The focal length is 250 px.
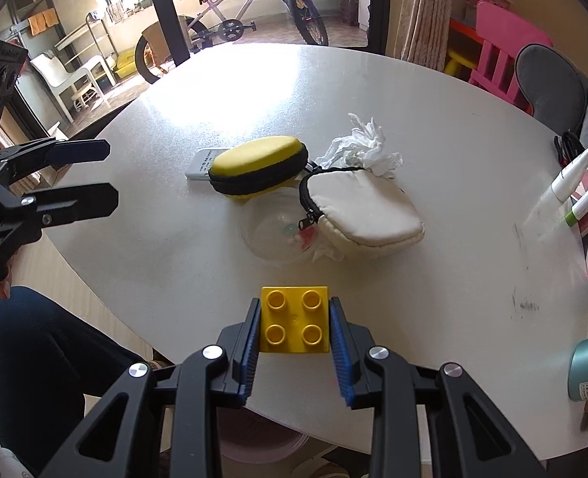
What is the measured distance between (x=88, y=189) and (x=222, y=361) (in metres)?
0.098

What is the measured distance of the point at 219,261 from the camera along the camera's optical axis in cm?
18.6

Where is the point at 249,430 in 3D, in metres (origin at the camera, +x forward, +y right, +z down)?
(0.420, -0.097, 0.413)

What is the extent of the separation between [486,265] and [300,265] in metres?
0.155

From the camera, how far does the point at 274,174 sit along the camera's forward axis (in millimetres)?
162

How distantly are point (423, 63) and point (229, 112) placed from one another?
1.254 m

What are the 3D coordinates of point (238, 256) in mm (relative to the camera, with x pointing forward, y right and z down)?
(186, -41, 13)

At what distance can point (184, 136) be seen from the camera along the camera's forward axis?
27.1cm

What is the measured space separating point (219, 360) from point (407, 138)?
26.4cm

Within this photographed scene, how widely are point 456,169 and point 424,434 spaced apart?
23.8 centimetres

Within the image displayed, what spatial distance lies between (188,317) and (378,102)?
0.314m

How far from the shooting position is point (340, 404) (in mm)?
130

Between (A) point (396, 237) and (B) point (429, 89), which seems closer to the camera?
(A) point (396, 237)

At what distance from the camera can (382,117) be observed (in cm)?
25.5

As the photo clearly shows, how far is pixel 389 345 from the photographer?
14.5 cm

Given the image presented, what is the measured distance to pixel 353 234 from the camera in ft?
0.449

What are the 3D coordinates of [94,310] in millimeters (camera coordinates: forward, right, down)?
(670, -726, 253)

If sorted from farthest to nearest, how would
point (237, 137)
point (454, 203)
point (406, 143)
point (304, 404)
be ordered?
point (237, 137) → point (406, 143) → point (454, 203) → point (304, 404)

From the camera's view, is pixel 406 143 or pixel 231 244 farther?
pixel 406 143

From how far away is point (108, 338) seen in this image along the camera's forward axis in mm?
334

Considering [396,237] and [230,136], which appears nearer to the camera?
[396,237]

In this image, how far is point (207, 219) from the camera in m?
0.206

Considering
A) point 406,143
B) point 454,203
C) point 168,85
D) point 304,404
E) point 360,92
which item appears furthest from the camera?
point 168,85
